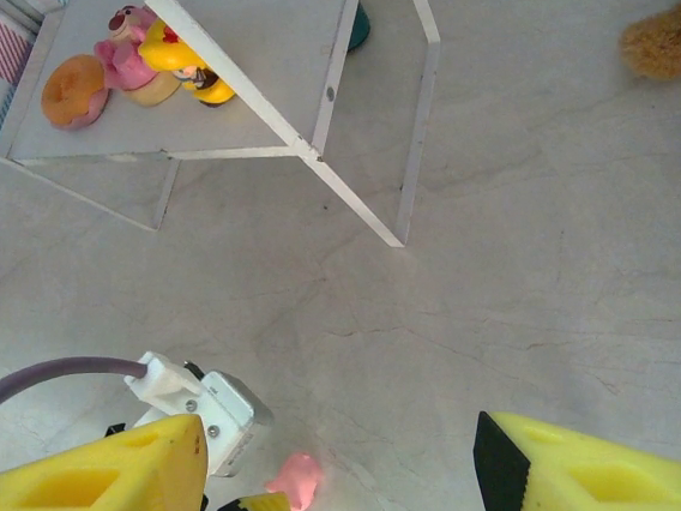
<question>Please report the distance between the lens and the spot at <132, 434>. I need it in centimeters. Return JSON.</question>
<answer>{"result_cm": 8.0}</answer>
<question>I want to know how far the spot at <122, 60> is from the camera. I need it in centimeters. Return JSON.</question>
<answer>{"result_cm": 29.2}</answer>
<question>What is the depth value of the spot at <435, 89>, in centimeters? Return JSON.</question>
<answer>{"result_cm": 42.3}</answer>
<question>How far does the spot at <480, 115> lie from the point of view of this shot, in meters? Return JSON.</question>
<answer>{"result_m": 0.397}</answer>
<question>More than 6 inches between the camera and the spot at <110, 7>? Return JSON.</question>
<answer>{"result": true}</answer>
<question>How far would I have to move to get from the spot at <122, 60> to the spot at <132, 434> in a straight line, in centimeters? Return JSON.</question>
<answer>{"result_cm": 28.0}</answer>
